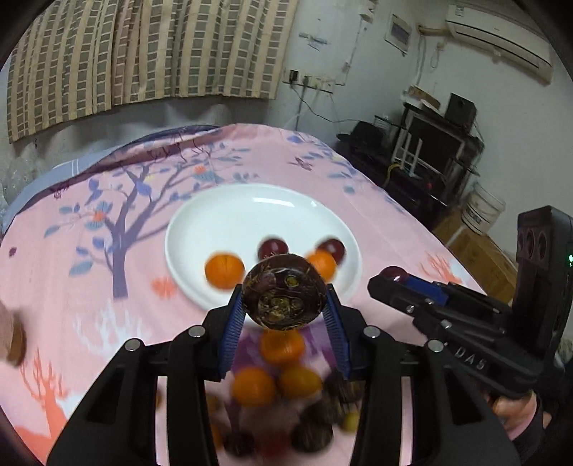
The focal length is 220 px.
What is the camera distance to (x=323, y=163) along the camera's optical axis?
579 mm

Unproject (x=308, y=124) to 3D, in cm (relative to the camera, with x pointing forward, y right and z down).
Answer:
(116.4, 14.8, -65.2)

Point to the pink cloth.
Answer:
[90, 287]

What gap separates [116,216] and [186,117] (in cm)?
82.5

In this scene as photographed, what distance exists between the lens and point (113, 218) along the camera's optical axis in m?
0.283

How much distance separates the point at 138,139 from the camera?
1.307 feet

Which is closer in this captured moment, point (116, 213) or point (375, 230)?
point (116, 213)

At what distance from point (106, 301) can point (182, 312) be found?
0.102 m

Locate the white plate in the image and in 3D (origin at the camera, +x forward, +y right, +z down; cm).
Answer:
[215,219], at (32.0, -10.2, -2.5)

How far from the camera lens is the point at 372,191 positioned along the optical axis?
0.497m

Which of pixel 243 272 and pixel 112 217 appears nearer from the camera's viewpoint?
pixel 243 272

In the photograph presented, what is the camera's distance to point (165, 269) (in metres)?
0.245

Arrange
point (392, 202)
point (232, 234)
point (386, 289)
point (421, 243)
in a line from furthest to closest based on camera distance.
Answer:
point (392, 202) → point (421, 243) → point (232, 234) → point (386, 289)

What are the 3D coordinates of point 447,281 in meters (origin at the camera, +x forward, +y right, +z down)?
(0.314, 0.299, 0.083)

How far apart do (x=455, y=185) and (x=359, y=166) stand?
0.645 m

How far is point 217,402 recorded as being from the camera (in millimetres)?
146

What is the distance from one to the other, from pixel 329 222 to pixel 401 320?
18.8 centimetres

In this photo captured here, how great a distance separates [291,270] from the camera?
10.3cm

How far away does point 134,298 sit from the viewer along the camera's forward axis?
0.203 metres
